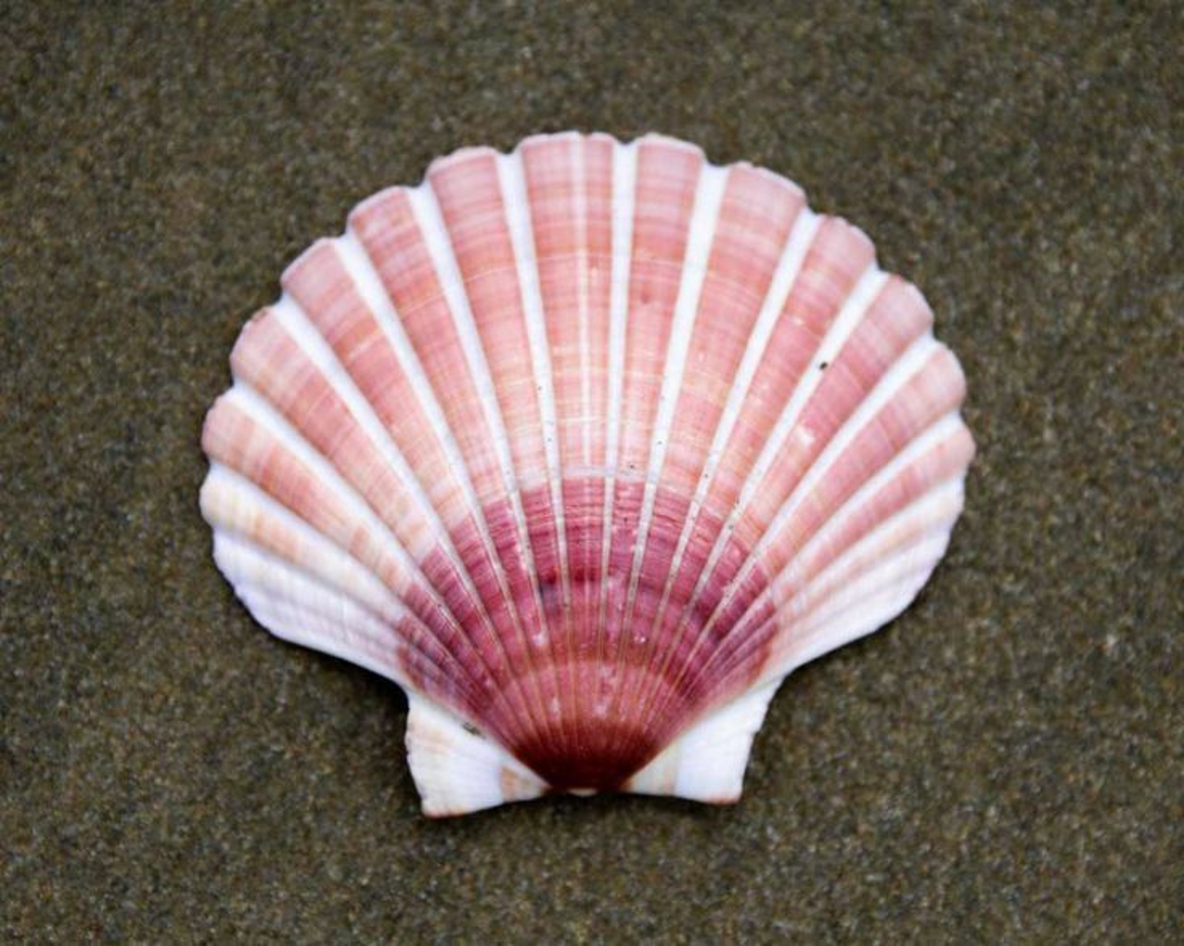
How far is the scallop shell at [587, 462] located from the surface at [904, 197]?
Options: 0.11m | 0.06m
0.06m
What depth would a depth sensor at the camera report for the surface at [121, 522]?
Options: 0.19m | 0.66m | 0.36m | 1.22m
0.36m
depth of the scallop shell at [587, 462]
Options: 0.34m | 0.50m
0.34m
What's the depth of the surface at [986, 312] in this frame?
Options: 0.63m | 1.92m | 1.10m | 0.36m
0.36m
